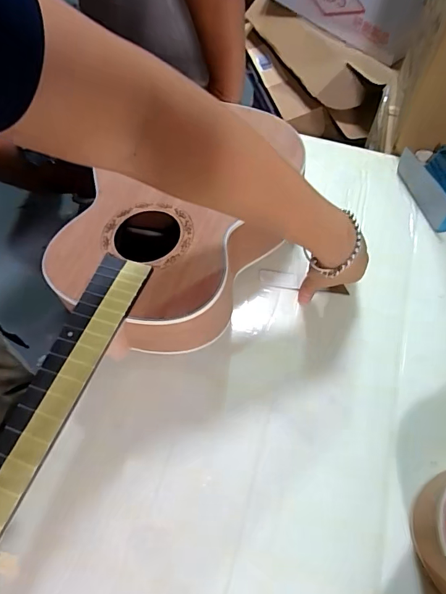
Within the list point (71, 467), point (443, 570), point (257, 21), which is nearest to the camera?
point (443, 570)

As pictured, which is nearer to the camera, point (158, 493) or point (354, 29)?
point (158, 493)

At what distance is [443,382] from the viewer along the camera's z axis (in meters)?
0.43

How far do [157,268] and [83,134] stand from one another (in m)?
0.16

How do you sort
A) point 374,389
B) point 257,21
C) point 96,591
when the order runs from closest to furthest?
point 96,591
point 374,389
point 257,21

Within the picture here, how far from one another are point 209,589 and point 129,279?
10.67 inches

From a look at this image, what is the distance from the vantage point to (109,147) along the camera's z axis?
0.842 ft

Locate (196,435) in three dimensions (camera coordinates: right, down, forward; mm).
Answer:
(-25, 134, 403)

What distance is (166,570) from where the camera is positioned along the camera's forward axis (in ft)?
1.16

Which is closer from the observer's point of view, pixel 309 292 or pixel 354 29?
pixel 309 292

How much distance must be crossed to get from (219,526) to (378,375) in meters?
0.22

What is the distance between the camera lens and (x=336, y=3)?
78.3 cm

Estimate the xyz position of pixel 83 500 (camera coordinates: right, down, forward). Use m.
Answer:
(-0.126, 0.184, 0.377)

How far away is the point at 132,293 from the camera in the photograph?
0.37 metres

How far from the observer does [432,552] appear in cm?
32.1

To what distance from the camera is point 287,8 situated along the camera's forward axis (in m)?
0.87

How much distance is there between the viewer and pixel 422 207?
20.64 inches

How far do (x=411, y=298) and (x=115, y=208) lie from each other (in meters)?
0.34

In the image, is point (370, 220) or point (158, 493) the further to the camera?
point (370, 220)

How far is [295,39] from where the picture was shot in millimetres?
866

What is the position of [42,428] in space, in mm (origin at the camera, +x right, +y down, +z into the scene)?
(-133, 97, 310)

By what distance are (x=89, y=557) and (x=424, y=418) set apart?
1.093ft

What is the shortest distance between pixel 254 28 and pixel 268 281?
2.477 feet
